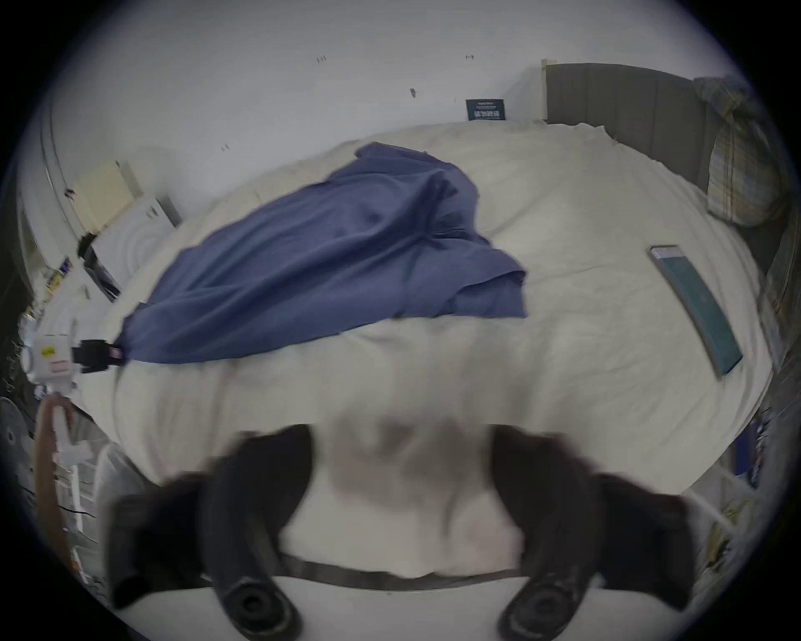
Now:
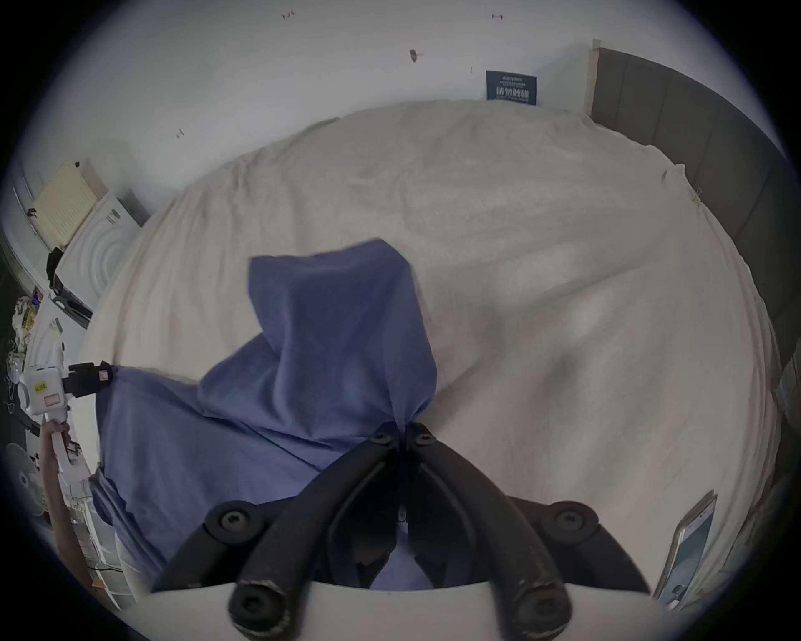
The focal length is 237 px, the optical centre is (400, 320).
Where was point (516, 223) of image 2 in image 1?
[474, 154]
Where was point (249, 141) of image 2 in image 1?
[286, 156]
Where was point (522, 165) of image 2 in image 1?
[481, 140]
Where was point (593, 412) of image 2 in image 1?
[521, 187]
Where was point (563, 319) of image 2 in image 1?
[498, 169]
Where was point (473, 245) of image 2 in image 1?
[453, 160]
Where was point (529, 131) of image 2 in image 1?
[492, 130]
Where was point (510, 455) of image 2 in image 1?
[480, 196]
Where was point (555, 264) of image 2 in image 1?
[493, 160]
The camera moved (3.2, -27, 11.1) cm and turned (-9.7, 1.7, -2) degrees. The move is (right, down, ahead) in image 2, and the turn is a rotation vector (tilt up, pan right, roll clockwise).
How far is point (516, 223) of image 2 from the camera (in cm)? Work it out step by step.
Match in image 1: (474, 154)
Lens distortion: too large to triangulate
Estimated depth ~ 19.2 cm
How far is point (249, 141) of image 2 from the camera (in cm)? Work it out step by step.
Match in image 1: (286, 156)
Lens distortion: too large to triangulate
Estimated depth ~ 62.1 cm
